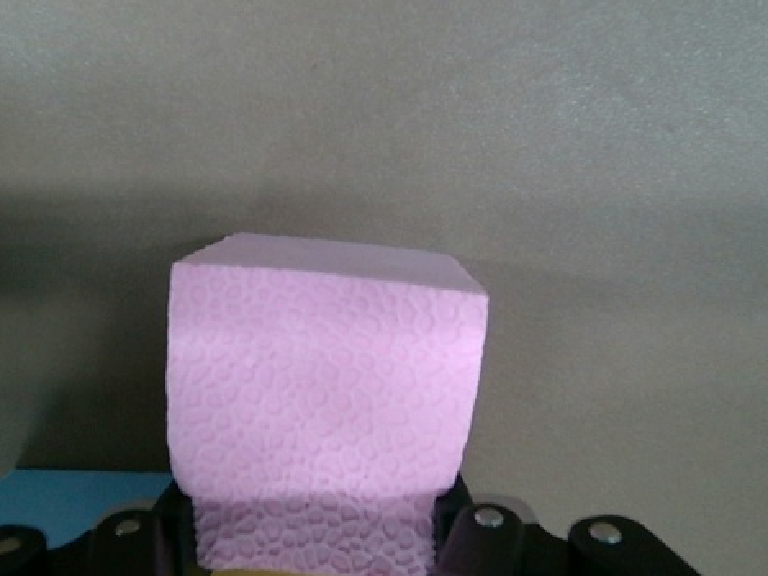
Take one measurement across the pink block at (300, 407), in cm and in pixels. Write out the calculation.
True size ≈ 5.7 cm
Edge pixels: (168, 394), (468, 424)
Size in the image = sqrt((468 - 168)^2 + (424 - 394)^2) = 301 px
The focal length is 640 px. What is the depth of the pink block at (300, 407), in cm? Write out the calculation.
Depth = focal length * true size / size in the image = 640 * 5.7 / 301 = 12.1 cm
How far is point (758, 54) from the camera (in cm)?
17.3
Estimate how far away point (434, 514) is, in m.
0.120
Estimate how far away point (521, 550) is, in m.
0.108
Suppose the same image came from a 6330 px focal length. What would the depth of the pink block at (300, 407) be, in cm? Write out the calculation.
Depth = focal length * true size / size in the image = 6330 * 5.7 / 301 = 119.9 cm
